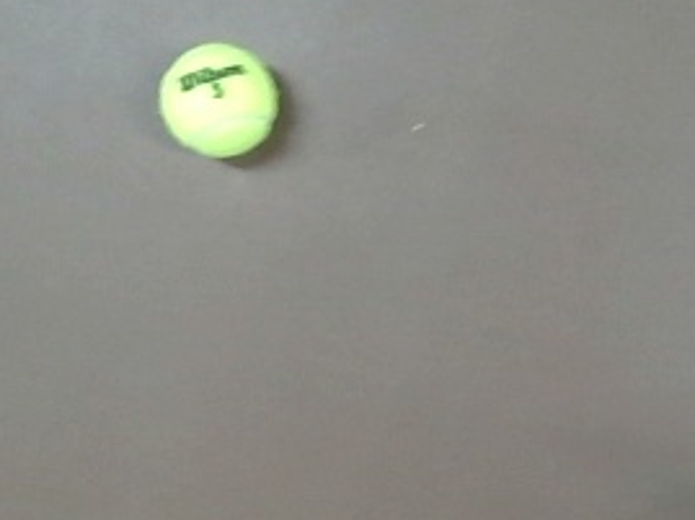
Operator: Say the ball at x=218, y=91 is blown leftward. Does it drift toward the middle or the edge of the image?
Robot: the edge
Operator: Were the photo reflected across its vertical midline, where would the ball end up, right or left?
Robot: right
